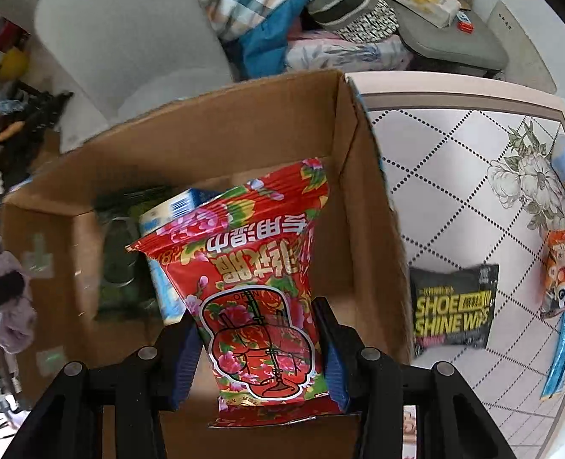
Input: How far into the scene is the tiled table at (451,160), counting from the camera? Round it.
Output: 20 centimetres or so.
Input: How far into the scene is the point at (472,255), counting from the camera? Round it.
Output: 20 centimetres or so.
Input: How far into the scene is the point at (180,50), counting from the camera? Round it.
Output: 47 centimetres or so.
Input: How far into the scene is the black shoe-shine wipes pack at (453,309), counting from the camera? Round it.
Output: 18 centimetres or so.
Input: How far into the scene is the grey chair at (124,32), counting from the camera? Round it.
Output: 37 centimetres or so.
Input: How far into the scene is the point at (310,94), counting from the camera? Round it.
Output: 13 centimetres or so.
Input: From the camera's point of view, is the point at (164,123) more than 20 centimetres away?
Output: No
